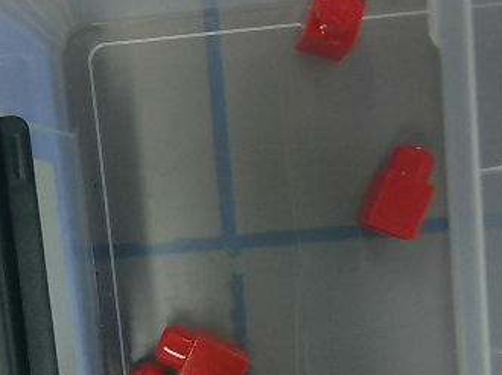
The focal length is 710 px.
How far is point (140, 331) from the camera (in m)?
0.478
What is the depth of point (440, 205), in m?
0.464
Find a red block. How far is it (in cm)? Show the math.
Pixel: (402, 192)
Edges: (385, 233), (417, 146)
Size in the image = sqrt((417 - 385)^2 + (233 - 146)^2) = 93 px
Actual size ≈ 5.8 cm
Distance = focal length * actual size / size in the image = 710 * 5.8 / 93 = 44.3 cm
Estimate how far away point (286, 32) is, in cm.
45.5
